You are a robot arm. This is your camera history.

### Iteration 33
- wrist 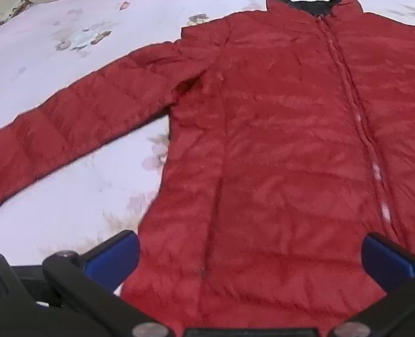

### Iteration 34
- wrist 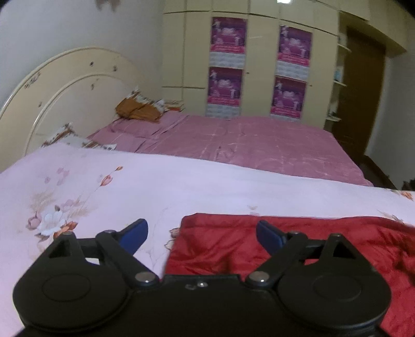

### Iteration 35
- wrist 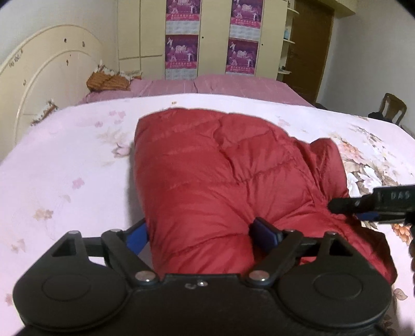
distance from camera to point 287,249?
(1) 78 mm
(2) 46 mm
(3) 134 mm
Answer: (1) 78 mm
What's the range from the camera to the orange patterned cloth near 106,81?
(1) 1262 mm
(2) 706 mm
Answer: (1) 1262 mm
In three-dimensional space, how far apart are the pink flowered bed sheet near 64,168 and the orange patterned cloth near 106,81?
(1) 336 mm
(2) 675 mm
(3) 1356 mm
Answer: (3) 1356 mm
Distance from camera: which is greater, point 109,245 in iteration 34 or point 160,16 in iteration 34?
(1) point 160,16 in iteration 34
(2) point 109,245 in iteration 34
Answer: (1) point 160,16 in iteration 34
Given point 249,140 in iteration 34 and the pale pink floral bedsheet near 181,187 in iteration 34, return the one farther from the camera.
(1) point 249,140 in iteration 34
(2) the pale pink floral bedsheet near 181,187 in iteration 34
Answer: (1) point 249,140 in iteration 34
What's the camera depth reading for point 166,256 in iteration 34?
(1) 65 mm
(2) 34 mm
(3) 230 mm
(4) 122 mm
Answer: (3) 230 mm
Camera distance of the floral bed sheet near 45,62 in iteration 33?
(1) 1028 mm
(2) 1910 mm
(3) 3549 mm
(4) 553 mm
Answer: (4) 553 mm
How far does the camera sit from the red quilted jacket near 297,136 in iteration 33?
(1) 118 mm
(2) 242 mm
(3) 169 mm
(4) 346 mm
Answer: (4) 346 mm
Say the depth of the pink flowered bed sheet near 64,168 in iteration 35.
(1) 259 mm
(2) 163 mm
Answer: (1) 259 mm
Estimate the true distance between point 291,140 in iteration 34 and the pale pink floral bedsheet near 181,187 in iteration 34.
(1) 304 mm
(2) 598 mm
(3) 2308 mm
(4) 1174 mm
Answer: (4) 1174 mm
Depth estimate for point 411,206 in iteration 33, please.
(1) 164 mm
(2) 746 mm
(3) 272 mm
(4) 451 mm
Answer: (3) 272 mm
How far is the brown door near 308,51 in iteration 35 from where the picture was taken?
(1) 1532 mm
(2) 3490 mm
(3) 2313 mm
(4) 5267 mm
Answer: (3) 2313 mm
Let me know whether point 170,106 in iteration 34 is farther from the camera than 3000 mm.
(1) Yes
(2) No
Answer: (2) No
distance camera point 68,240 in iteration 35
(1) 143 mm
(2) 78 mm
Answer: (2) 78 mm
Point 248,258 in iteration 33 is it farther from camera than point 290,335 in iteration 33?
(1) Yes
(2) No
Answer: (1) Yes
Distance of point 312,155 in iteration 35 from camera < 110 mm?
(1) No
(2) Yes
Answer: (1) No
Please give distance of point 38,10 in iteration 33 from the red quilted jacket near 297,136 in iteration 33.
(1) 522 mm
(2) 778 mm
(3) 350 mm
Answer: (2) 778 mm
